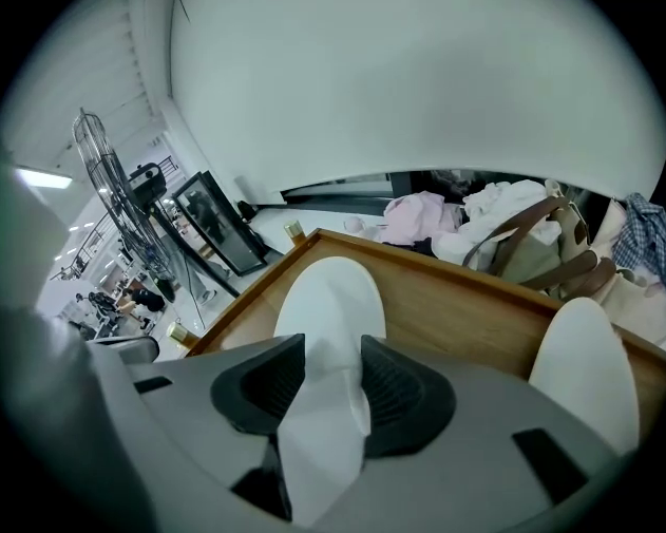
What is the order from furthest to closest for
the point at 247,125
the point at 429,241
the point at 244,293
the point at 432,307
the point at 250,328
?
1. the point at 247,125
2. the point at 429,241
3. the point at 244,293
4. the point at 250,328
5. the point at 432,307

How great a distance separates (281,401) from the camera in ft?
0.221

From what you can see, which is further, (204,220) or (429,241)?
(204,220)

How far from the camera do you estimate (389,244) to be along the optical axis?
1.699ft

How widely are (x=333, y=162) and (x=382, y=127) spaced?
0.238 m

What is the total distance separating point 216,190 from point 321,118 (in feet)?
3.735

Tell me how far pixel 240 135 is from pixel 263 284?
0.982 meters

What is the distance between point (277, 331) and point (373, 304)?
0.298 feet

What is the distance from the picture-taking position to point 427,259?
147mm

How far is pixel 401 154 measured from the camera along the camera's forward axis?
38.9 cm

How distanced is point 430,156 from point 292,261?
1.499 feet

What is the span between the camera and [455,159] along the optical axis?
310 millimetres

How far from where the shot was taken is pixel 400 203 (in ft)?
1.604

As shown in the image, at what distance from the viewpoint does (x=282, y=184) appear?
0.829 meters

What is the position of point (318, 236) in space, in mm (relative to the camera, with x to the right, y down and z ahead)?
(-24, -47, 250)

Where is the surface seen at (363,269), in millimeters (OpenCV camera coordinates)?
(28, 3, 145)

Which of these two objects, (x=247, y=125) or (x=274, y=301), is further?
(x=247, y=125)

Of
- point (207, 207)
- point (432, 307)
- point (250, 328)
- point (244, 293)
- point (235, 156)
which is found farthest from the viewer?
point (207, 207)

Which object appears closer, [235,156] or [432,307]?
[432,307]

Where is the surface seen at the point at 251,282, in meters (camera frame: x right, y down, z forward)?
(-0.822, 0.162, 1.512)

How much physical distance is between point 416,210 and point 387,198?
1.087 feet

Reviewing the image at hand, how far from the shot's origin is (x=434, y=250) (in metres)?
0.386

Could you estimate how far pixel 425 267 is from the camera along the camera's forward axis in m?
0.146
